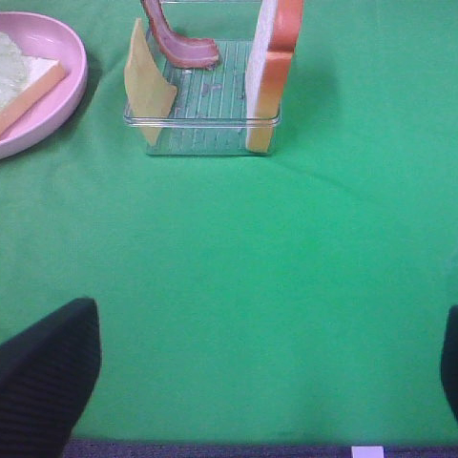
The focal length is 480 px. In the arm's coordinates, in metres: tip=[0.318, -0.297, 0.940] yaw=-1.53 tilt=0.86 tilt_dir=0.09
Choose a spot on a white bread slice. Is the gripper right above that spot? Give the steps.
White bread slice: at (279, 24)
Going straight down, the gripper lands at: (288, 418)
Error right in the picture ≈ 0.001 m
Error up in the picture ≈ 0.251 m
Picture right, in the arm's axes = (cos(yaw), sin(yaw)) = (cos(-1.53), sin(-1.53)) = (0.041, -0.999)
Picture up, in the arm's axes = (-sin(yaw), cos(yaw)) = (0.999, 0.041)
Move = error right * picture right + error up * picture up = 0.001 * (0.041, -0.999) + 0.251 * (0.999, 0.041) = (0.251, 0.009) m
Goal = tip + move = (0.318, -0.297) + (0.251, 0.009) = (0.569, -0.288) m
Length of the move = sqrt(0.251^2 + 0.009^2) = 0.251 m
Lined up (within 0.02 m)? 0.251 >= 0.02, so no
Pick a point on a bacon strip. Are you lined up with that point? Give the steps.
Bacon strip: at (185, 52)
Going straight down, the gripper lands at: (288, 418)
Error right in the picture ≈ -0.100 m
Error up in the picture ≈ 0.359 m
Picture right, in the arm's axes = (cos(yaw), sin(yaw)) = (cos(-1.53), sin(-1.53)) = (0.041, -0.999)
Picture up, in the arm's axes = (-sin(yaw), cos(yaw)) = (0.999, 0.041)
Move = error right * picture right + error up * picture up = -0.100 * (0.041, -0.999) + 0.359 * (0.999, 0.041) = (0.355, 0.115) m
Goal = tip + move = (0.318, -0.297) + (0.355, 0.115) = (0.673, -0.182) m
Length of the move = sqrt(0.355^2 + 0.115^2) = 0.373 m
Lined up (within 0.02 m)? 0.373 >= 0.02, so no
